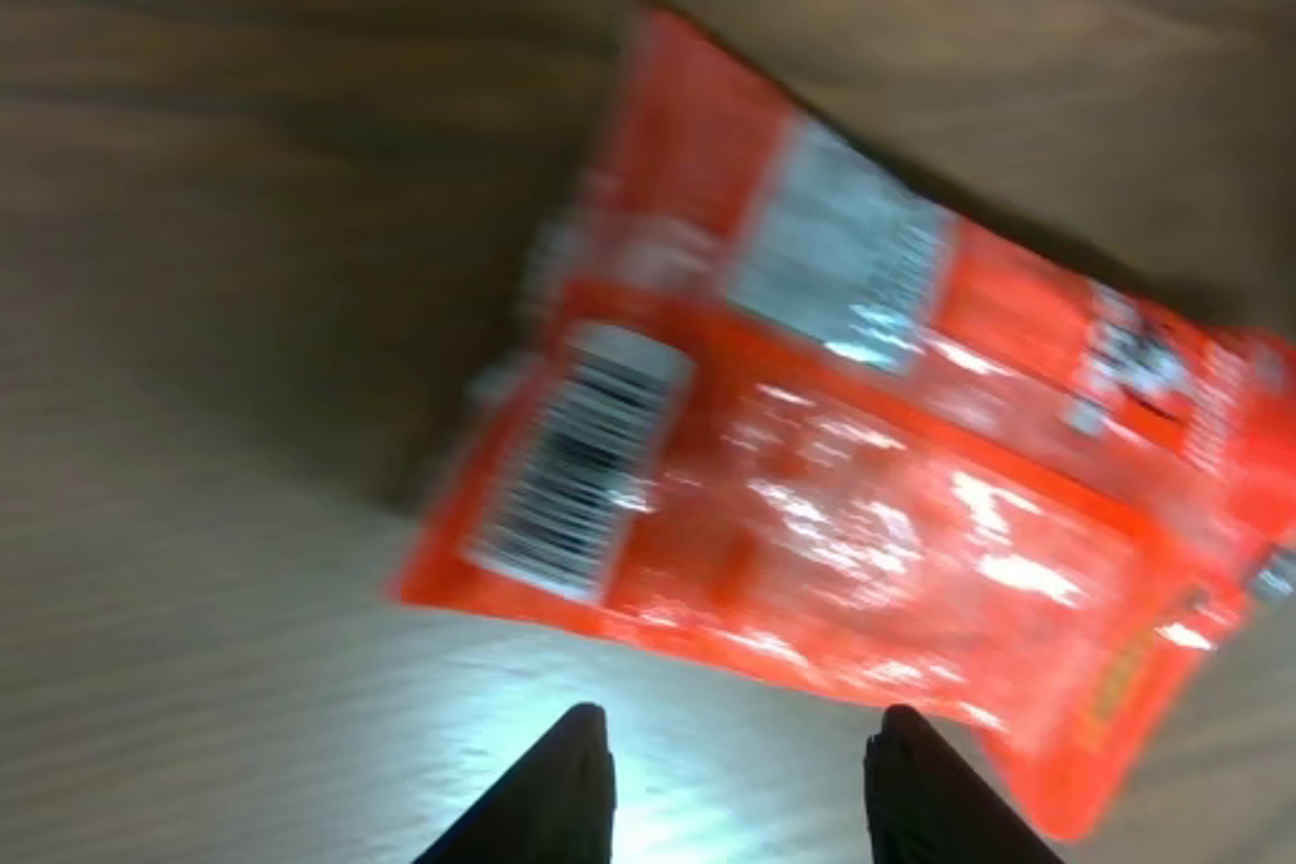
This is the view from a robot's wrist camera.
Roughly how far is the barcode located at 555,529 from the red pouch located at 875,471 in the actual scene, in inches? Round it. Digits only.
Answer: 2
